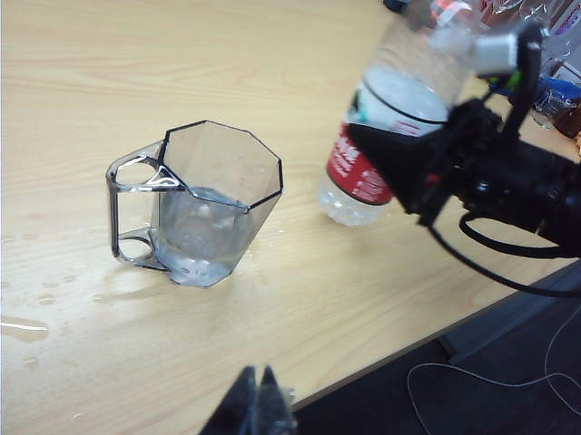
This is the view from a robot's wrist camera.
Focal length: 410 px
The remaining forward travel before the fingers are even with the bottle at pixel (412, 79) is 0.244 metres.
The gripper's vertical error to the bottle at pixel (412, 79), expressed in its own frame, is 0.023 metres up.
